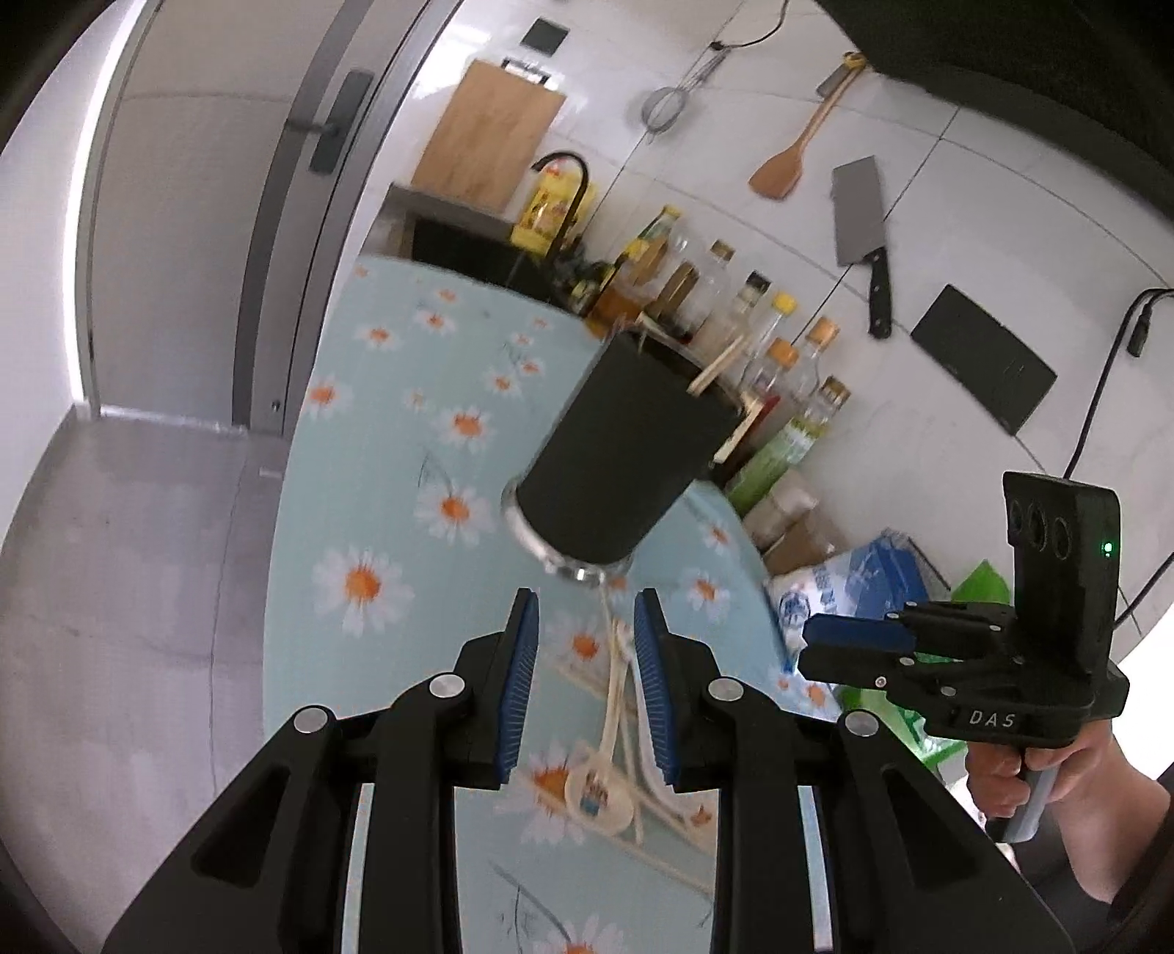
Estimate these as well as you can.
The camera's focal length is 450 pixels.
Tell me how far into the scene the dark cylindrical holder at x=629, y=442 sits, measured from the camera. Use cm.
Approximately 26.9 centimeters

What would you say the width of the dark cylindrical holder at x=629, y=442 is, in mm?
Approximately 94 millimeters

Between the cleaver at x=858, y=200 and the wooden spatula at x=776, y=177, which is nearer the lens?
The cleaver

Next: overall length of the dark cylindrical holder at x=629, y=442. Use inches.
Approximately 7.4 inches

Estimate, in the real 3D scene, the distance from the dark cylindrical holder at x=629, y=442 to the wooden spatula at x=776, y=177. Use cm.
Approximately 63.1 centimeters

